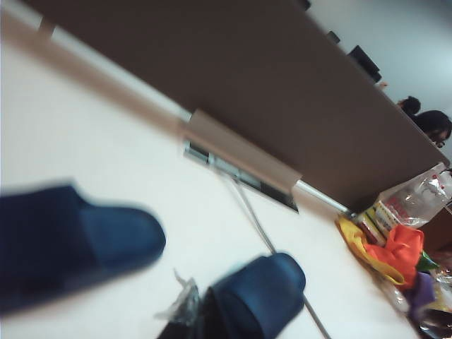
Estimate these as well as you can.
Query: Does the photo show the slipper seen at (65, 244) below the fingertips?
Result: No.
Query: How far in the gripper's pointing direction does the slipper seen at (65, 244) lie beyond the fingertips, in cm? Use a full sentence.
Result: The approach-axis offset between the TCP and the slipper seen at (65, 244) is 16.4 centimeters.
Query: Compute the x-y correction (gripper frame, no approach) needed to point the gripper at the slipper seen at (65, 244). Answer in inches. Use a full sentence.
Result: The in-plane displacement from the gripper axis to the slipper seen at (65, 244) amounts to 5.8 inches left and 5.0 inches down.
